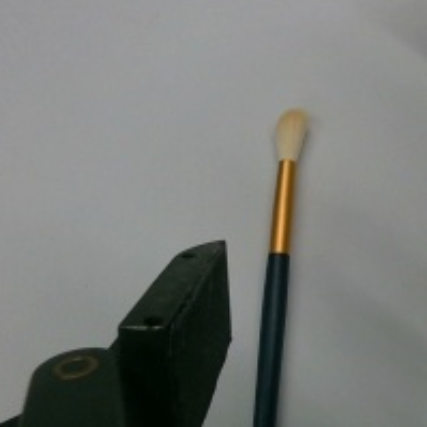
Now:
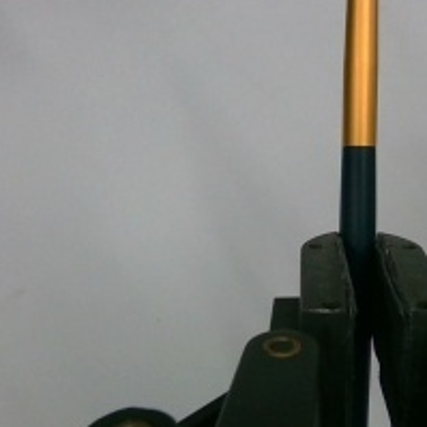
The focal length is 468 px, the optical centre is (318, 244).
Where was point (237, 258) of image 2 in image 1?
[151, 201]
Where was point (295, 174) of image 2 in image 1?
[191, 100]
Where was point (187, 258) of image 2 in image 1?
[99, 216]
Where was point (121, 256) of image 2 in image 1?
[29, 234]
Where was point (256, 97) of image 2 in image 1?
[130, 34]
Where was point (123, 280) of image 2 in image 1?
[37, 257]
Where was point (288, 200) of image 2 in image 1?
[190, 127]
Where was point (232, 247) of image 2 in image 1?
[143, 192]
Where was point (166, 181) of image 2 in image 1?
[57, 146]
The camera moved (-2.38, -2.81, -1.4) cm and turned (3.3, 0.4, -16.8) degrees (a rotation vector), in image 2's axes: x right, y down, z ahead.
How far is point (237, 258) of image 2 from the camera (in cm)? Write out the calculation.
Match in image 1: (151, 201)
Lens distortion: small
With the camera's turn undone = (151, 201) rotated by (-3.3, -0.4, 16.8) degrees = (164, 181)
Parallax in y = 181 - 258 = -77 px
Pixels from centre = 181 - 244 = -63 px
Depth = (focal length · move down - pixels from centre · move ahead) / parallax = (468 · (-2.81) - (-63) · (-1.4)) / (-77) = (-1315.08 - 88.2) / (-77) = -1403.28 / (-77) = 18.2 cm
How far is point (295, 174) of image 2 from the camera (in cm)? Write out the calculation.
Match in image 1: (191, 100)
Lens distortion: small
With the camera's turn undone = (191, 100) rotated by (-3.3, -0.4, 16.8) degrees = (232, 98)
Parallax in y = 98 - 174 = -76 px
Pixels from centre = 98 - 244 = -146 px
Depth = (focal length · move down - pixels from centre · move ahead) / parallax = (468 · (-2.81) - (-146) · (-1.4)) / (-76) = (-1315.08 - 204.4) / (-76) = -1519.48 / (-76) = 20.0 cm
